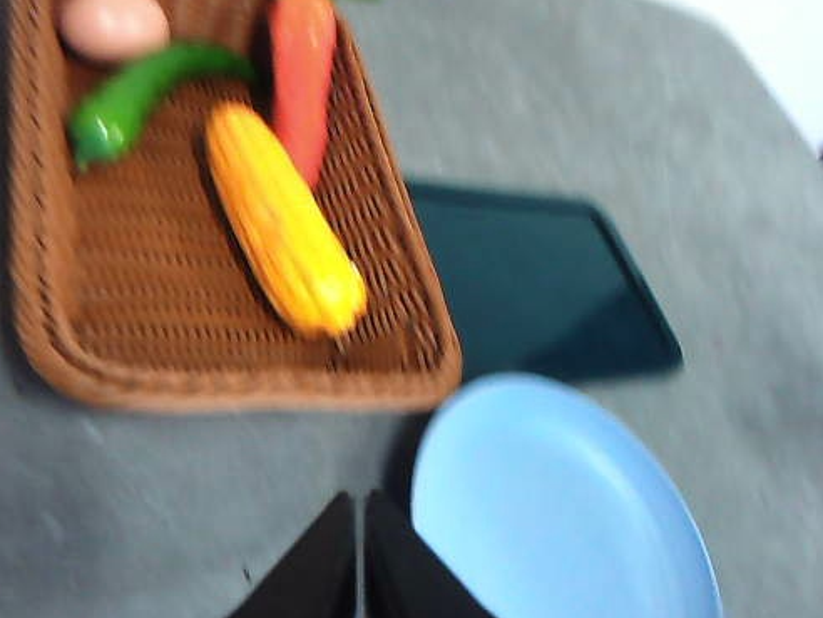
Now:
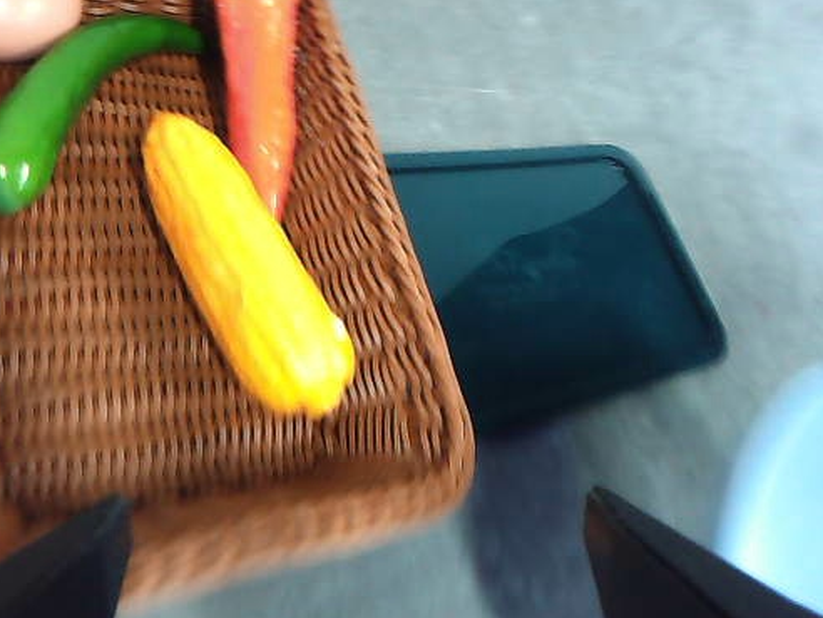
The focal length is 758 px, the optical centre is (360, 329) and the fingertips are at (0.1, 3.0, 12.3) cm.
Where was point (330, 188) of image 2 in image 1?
[352, 175]
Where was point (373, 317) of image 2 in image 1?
[382, 269]
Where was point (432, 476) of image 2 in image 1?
[425, 372]
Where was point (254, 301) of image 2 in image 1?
[289, 234]
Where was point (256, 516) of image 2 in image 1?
[284, 369]
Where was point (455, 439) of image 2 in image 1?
[446, 356]
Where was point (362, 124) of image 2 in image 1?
[379, 134]
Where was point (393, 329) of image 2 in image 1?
[398, 277]
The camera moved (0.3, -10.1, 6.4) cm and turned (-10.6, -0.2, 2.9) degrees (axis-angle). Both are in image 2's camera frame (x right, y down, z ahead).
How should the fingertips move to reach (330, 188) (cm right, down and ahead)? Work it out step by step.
Match in image 1: (352, 175)
Lens distortion: small
Without the rotation = (352, 175) rotated by (10.6, 0.2, -2.9) degrees = (342, 22)
Shift in y = 22 - 188 = -166 px
Pixels from centre = 22 - 329 = -307 px
Depth = (focal length * move down - pixels from centre * move ahead) / shift = (758 * (-10.1) - (-307) * 6.4) / (-166) = (-7655.8 - (-1964.8)) / (-166) = -5691 / (-166) = 34.3 cm
Right of the camera = (x - centre x) * depth / focal length = (330 - 360) * 34.3 / 758 = -1.4 cm
Down from the camera = (y - centre y) * depth / focal length = (188 - 329) * 34.3 / 758 = -6.4 cm
From the fingertips = (right, down, depth) - fingertips = (-1.4, -6.4, 34.3) - (0.1, 3.0, 12.3) = (-1.5, -9.4, 22.0) cm
Between the fingers? no
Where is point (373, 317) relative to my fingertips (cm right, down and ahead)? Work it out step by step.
Match in image 1: (382, 269)
Lens distortion: small
Without the rotation = (382, 269) rotated by (10.6, 0.2, -2.9) degrees = (379, 123)
Shift in y = 123 - 317 = -194 px
Pixels from centre = 123 - 329 = -206 px
Depth = (focal length * move down - pixels from centre * move ahead) / shift = (758 * (-10.1) - (-206) * 6.4) / (-194) = (-7655.8 - (-1318.4)) / (-194) = -6337.4 / (-194) = 32.7 cm
Right of the camera = (x - centre x) * depth / focal length = (373 - 360) * 32.7 / 758 = 0.6 cm
Down from the camera = (y - centre y) * depth / focal length = (317 - 329) * 32.7 / 758 = -0.5 cm
From the fingertips = (right, down, depth) - fingertips = (0.6, -0.5, 32.7) - (0.1, 3.0, 12.3) = (0.5, -3.5, 20.4) cm
Between the fingers? no
